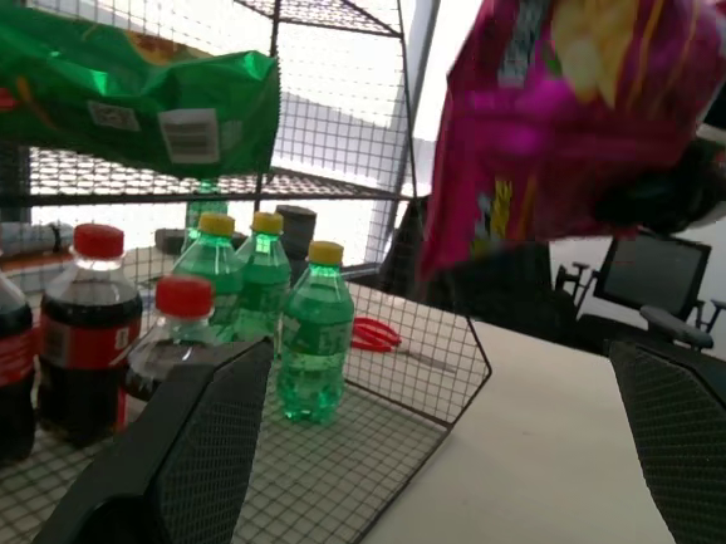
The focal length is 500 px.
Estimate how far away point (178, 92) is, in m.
0.188
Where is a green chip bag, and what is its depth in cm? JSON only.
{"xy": [111, 93], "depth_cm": 18.2}
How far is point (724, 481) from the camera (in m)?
0.067
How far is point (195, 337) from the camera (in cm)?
27.9
